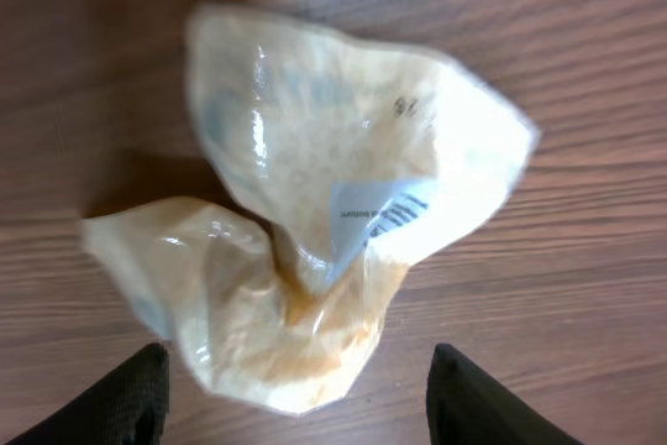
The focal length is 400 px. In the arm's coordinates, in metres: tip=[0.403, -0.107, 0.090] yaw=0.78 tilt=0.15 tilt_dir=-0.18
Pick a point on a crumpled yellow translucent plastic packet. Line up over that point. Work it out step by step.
Crumpled yellow translucent plastic packet: at (304, 235)
Going straight down, the gripper lands at: (273, 183)
Error right in the picture ~ 0.007 m
Error up in the picture ~ 0.010 m (measured in the arm's xy plane; from this camera angle, the point appears below the landing spot)
Picture right, in the arm's axes = (cos(yaw), sin(yaw)) = (cos(0.78), sin(0.78)) = (0.711, 0.703)
Picture up, in the arm's axes = (-sin(yaw), cos(yaw)) = (-0.703, 0.711)
Move = error right * picture right + error up * picture up = 0.007 * (0.711, 0.703) + 0.010 * (-0.703, 0.711) = (-0.002, 0.012) m
Target = tip + move = (0.403, -0.107) + (-0.002, 0.012) = (0.401, -0.095) m
Length of the move = sqrt((-0.002)**2 + 0.012**2) = 0.012 m
Already lined up (within 0.02 m)? 0.012 < 0.02, so yes
